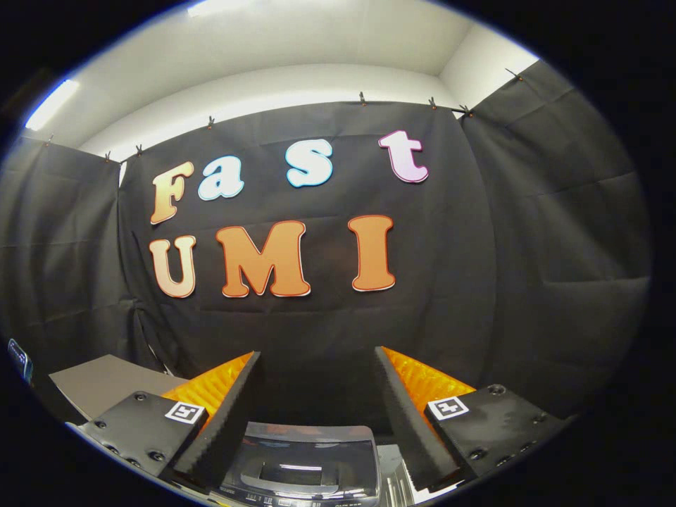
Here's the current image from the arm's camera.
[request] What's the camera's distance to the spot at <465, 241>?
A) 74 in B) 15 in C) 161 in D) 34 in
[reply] D)
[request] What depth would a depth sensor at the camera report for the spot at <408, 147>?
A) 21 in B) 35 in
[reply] B)
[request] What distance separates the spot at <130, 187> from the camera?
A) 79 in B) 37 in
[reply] B)
